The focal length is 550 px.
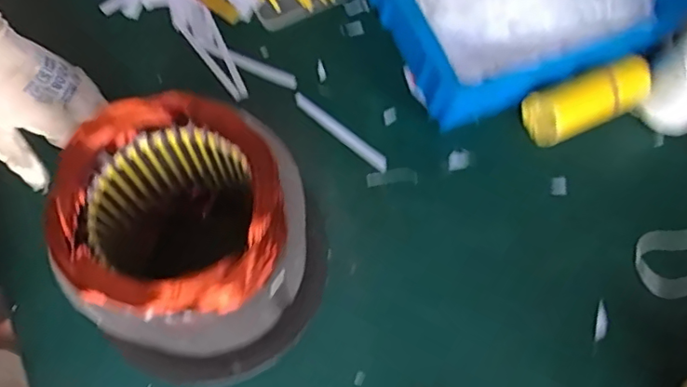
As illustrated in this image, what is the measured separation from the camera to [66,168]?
1.003ft

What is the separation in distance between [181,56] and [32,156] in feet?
0.610

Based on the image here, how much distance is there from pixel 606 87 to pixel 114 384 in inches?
19.98

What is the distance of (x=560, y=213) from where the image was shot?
52.4 centimetres

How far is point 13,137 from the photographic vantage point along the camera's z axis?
43.4 cm

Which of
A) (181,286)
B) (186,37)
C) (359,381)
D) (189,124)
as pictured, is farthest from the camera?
(186,37)

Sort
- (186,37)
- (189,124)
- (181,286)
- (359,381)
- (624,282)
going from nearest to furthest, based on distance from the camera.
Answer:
1. (181,286)
2. (189,124)
3. (359,381)
4. (624,282)
5. (186,37)

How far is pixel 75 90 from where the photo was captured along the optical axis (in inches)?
17.92

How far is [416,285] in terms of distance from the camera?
486mm

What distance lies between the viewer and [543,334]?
479 mm

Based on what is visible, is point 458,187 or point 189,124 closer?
point 189,124

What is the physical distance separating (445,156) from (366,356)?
0.204 metres

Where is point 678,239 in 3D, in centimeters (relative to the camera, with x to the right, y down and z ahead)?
(31.2, 4.3, 51.6)

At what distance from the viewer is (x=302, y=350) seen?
0.465 meters

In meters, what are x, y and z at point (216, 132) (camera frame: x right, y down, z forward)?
(-0.082, -0.039, 0.356)

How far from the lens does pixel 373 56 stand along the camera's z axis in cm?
57.8

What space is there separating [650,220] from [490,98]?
197 millimetres

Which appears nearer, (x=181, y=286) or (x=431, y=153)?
(x=181, y=286)

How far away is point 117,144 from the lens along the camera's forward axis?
0.361 meters

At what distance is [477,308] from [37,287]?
37.5cm

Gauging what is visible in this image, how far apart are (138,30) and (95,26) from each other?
0.057m

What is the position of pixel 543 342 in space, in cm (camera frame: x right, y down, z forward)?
(17.2, 12.9, 47.6)

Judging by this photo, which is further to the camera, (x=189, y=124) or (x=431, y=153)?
(x=431, y=153)
